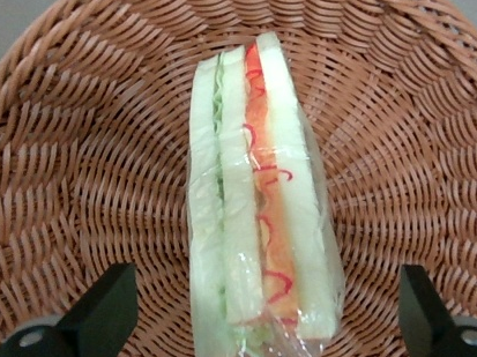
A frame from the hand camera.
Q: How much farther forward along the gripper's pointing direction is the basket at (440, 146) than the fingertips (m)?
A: About 0.100 m along the axis.
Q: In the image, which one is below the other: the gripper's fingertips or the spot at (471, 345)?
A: The spot at (471, 345) appears below the gripper's fingertips in the image.
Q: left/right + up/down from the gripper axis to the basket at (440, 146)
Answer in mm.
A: You'd move 91 mm right and 26 mm up.
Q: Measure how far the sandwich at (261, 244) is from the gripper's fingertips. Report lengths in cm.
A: Around 1.4 cm, I'd say.
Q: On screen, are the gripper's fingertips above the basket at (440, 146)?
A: No.
